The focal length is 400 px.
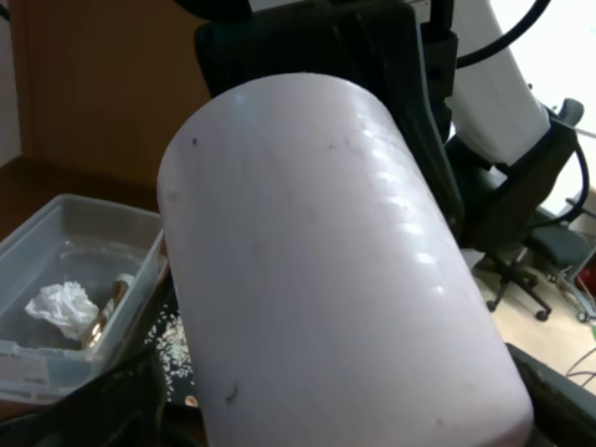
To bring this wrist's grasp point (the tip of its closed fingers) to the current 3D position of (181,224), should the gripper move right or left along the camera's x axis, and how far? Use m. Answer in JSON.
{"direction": "left", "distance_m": 0.031}

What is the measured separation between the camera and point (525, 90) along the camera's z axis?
29.6 centimetres

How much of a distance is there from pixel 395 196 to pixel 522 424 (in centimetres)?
4.6

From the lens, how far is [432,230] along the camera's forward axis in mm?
80

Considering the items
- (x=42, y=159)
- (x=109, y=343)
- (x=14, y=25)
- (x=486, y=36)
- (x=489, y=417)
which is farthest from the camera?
(x=42, y=159)

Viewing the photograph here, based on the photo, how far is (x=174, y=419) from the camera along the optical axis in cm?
51.8

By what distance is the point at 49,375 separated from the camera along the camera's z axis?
0.49 m

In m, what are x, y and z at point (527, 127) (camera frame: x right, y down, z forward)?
(0.187, -0.079, 0.314)

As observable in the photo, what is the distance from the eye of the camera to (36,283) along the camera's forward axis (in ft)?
2.19

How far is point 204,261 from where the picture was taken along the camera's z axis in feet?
0.26

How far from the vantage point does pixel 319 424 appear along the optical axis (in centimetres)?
5.9

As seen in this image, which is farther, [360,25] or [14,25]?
[14,25]

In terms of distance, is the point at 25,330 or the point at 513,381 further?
the point at 25,330

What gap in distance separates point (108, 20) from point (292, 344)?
3.069 ft

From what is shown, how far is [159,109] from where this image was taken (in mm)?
905

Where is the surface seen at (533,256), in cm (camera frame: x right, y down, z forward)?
(179.4, 25.1, 292.6)

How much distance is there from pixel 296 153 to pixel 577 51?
3235mm

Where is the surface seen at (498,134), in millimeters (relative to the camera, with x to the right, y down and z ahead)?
(163, -72, 314)

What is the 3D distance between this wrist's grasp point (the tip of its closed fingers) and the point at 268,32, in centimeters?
10.6

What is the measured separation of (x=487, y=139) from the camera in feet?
1.04

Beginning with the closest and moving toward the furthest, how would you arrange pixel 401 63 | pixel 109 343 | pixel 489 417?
pixel 489 417 < pixel 401 63 < pixel 109 343

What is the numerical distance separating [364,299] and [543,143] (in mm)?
330

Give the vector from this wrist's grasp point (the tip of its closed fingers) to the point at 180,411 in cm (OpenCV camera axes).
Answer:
(-15.4, 20.5, 42.6)

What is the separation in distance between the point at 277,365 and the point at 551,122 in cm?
35.2

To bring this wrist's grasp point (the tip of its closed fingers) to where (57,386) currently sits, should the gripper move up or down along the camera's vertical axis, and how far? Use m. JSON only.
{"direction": "down", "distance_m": 0.165}

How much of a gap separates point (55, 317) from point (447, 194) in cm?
61.3

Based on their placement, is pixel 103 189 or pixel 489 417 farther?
pixel 103 189
